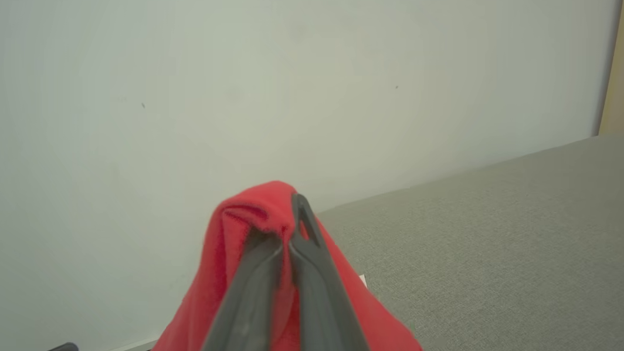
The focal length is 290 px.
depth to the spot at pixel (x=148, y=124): 52 cm.
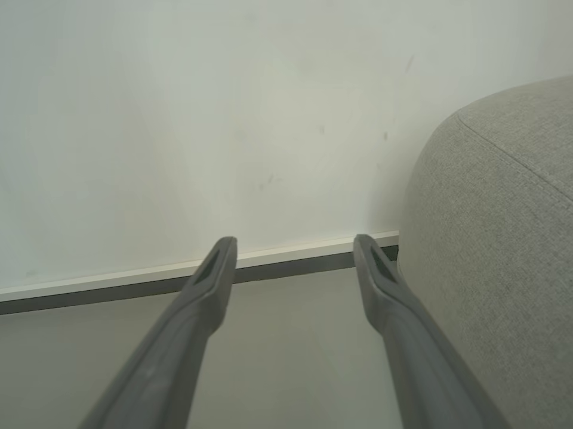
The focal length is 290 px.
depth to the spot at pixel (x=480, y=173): 21 cm.
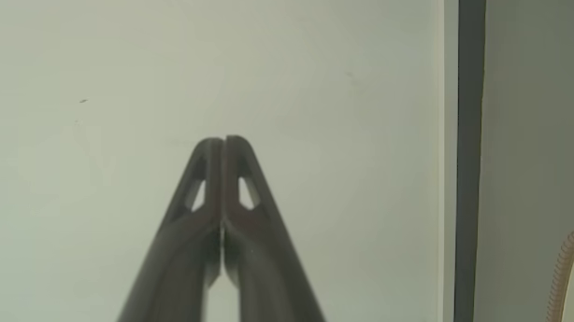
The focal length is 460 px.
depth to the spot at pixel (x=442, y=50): 68 cm.
